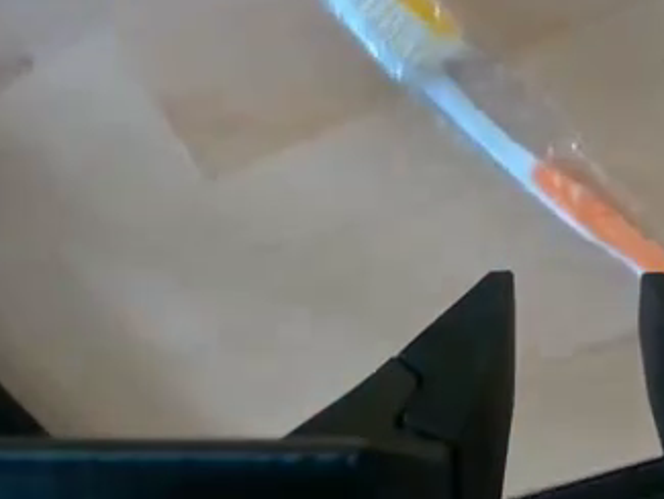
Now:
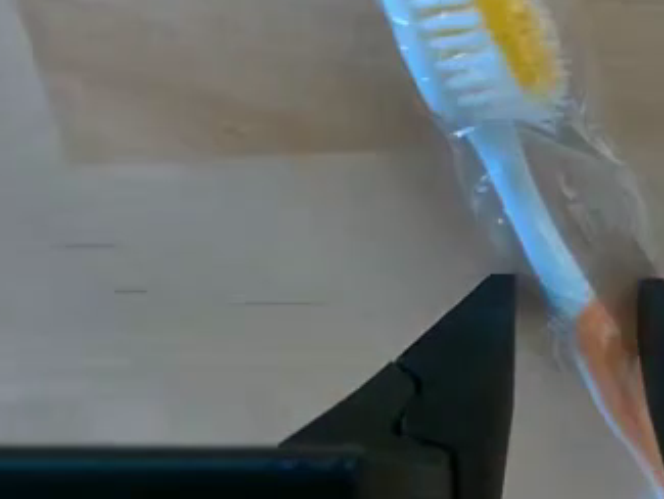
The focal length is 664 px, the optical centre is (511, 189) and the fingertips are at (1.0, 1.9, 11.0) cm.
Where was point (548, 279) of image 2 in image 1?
[502, 157]
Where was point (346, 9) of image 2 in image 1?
[333, 41]
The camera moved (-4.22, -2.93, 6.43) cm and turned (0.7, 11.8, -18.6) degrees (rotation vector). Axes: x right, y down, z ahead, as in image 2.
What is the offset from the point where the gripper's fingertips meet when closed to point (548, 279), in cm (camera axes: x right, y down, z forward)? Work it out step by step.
Match in image 1: (502, 157)
Lens distortion: small
Corrected for the turn = (502, 157) rotated by (-0.7, -11.8, 18.6) degrees = (375, 141)
Parallax in x = 375 - 548 = -173 px
Pixels from centre = 375 - 511 = -136 px
Depth = (focal length * move right - pixels from centre * move ahead) / parallax = (664 * (-4.22) - (-136) * 6.43) / (-173) = (-2802.08 - (-874.48)) / (-173) = -1927.6 / (-173) = 11.1 cm
Right of the camera = (x - centre x) * depth / focal length = (548 - 511) * 11.1 / 664 = 0.6 cm
Down from the camera = (y - centre y) * depth / focal length = (279 - 189) * 11.1 / 664 = 1.5 cm
Offset = (right, down, depth) - fingertips = (0.6, 1.5, 11.1) - (1.0, 1.9, 11.0) = (-0.4, -0.4, 0.1) cm
If I closed now, would that point be between the fingertips? yes
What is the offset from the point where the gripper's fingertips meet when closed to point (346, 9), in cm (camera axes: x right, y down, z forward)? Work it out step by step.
Match in image 1: (333, 41)
Lens distortion: small
Corrected for the turn = (333, 41) rotated by (-0.7, -11.8, 18.6) degrees = (241, -36)
Parallax in x = 241 - 346 = -105 px
Pixels from centre = 241 - 511 = -270 px
Depth = (focal length * move right - pixels from centre * move ahead) / parallax = (664 * (-4.22) - (-270) * 6.43) / (-105) = (-2802.08 - (-1736.1)) / (-105) = -1065.98 / (-105) = 10.2 cm
Right of the camera = (x - centre x) * depth / focal length = (346 - 511) * 10.2 / 664 = -2.5 cm
Down from the camera = (y - centre y) * depth / focal length = (9 - 189) * 10.2 / 664 = -2.8 cm
Offset = (right, down, depth) - fingertips = (-2.5, -2.8, 10.2) - (1.0, 1.9, 11.0) = (-3.5, -4.7, -0.8) cm
If I closed now, would that point be between the fingertips? no
